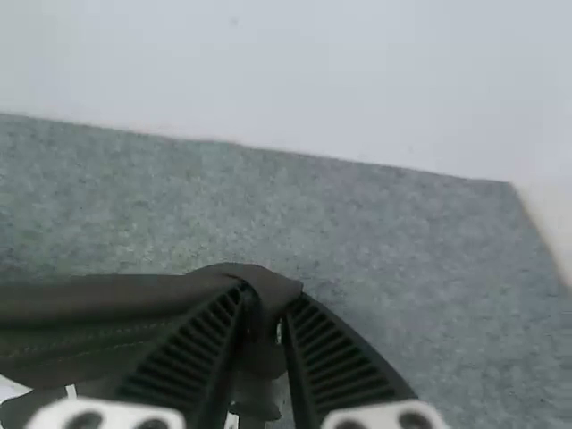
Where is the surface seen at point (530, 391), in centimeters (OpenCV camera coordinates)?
(20.5, 15.3, 35.0)

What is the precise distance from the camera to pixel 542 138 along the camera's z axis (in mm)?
504

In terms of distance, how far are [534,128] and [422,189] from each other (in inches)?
6.24

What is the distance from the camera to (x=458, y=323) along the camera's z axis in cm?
37.3

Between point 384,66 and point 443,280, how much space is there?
22.0 cm

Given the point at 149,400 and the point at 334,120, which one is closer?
the point at 149,400

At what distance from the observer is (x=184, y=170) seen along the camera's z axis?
1.305 feet

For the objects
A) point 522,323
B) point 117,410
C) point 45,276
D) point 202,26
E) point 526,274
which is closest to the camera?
point 117,410

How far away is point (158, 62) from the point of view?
0.37 metres

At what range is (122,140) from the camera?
15.78 inches

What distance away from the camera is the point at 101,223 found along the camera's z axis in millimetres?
339

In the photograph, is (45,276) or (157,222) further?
(157,222)

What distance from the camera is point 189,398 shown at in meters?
0.08

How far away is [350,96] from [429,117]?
0.331 feet

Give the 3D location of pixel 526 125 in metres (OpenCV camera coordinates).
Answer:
(0.278, -0.107, 0.484)

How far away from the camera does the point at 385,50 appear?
1.269 feet

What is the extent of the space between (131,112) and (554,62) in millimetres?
437

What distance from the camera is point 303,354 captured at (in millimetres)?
97

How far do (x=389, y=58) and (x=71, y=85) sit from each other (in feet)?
1.00

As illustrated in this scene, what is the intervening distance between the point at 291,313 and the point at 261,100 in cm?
34.1

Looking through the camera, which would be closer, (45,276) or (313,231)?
(45,276)

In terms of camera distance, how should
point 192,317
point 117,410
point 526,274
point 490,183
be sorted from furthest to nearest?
point 490,183, point 526,274, point 192,317, point 117,410

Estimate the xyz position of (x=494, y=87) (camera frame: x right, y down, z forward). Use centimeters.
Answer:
(21.5, -13.7, 43.5)
